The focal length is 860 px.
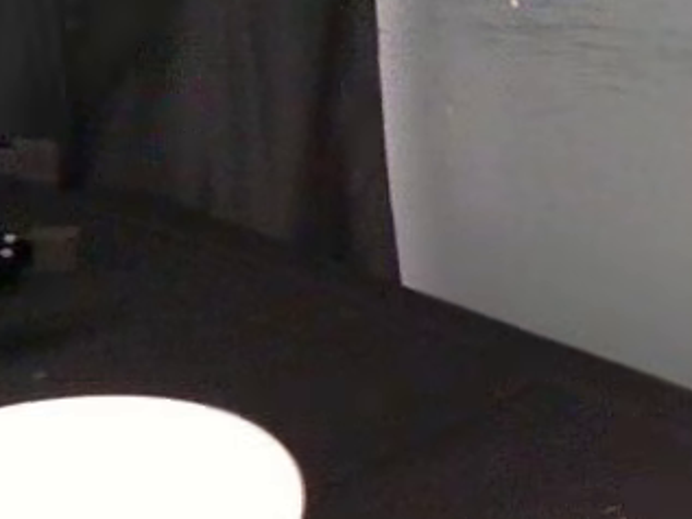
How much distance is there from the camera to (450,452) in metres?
0.393

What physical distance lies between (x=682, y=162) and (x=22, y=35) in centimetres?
59.5

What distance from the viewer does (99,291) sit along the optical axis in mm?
616

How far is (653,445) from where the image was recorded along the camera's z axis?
380 millimetres

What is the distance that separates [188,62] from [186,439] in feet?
2.322

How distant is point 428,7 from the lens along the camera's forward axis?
92.4 cm

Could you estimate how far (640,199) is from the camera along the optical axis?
0.766 m

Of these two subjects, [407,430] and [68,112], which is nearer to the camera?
[407,430]

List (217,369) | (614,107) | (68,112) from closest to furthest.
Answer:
(217,369)
(614,107)
(68,112)

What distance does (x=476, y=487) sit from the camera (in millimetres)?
365

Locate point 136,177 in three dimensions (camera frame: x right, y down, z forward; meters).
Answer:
(-0.209, -0.081, 0.933)

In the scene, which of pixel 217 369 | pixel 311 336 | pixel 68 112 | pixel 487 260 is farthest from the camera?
pixel 487 260

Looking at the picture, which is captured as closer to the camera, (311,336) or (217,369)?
(217,369)

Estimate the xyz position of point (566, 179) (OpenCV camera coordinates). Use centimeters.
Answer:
(21.6, -7.8, 83.0)

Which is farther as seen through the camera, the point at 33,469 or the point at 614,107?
the point at 614,107

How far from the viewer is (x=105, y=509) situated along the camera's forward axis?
286 millimetres

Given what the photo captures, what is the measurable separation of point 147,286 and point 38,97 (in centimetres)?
32.4

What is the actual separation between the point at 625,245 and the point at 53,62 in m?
0.556

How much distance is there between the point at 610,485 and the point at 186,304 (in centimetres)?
32.3

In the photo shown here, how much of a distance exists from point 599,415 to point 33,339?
340mm

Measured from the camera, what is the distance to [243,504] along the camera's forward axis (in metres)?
0.261

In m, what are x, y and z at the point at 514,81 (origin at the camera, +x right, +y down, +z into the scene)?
(0.167, -0.175, 0.855)

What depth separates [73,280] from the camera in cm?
64.1
